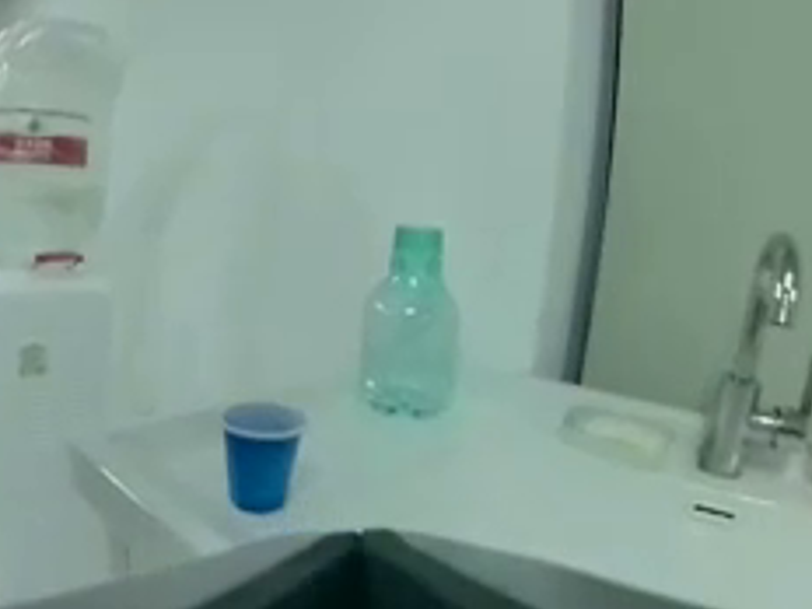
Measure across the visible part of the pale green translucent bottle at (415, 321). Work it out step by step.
Actual size ~ 11.5 cm
Endpoints: (365, 317), (455, 325)
Size in the image = sqrt((455 - 365)**2 + (325 - 317)**2) = 90 px
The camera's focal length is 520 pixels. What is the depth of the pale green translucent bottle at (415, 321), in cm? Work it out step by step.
Distance from the camera = focal length * actual size / size in the image = 520 * 11.5 / 90 = 66.4 cm
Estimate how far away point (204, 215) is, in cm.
122.6
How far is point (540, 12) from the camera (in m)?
0.668
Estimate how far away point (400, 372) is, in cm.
64.9
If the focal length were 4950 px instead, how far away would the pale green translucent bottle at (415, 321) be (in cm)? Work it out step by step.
Distance from the camera = focal length * actual size / size in the image = 4950 * 11.5 / 90 = 632.5 cm
